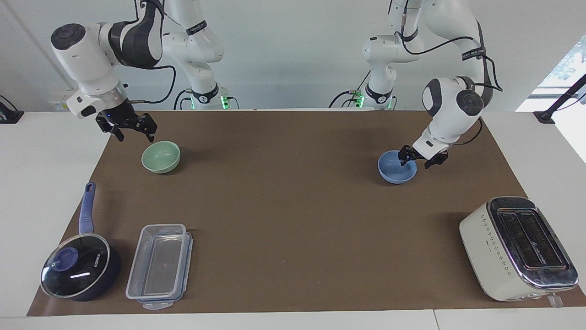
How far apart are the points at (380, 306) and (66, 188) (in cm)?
111.7
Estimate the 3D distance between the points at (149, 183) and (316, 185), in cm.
60.5
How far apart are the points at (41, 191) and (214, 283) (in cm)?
71.8
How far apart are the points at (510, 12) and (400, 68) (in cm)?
61.4
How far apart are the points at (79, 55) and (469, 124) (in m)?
0.901
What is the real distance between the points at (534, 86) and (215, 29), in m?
2.211
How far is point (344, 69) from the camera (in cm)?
183.4
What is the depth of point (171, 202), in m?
0.974
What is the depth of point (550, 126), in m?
1.240
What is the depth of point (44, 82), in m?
1.773
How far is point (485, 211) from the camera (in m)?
0.803
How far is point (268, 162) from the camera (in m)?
1.081
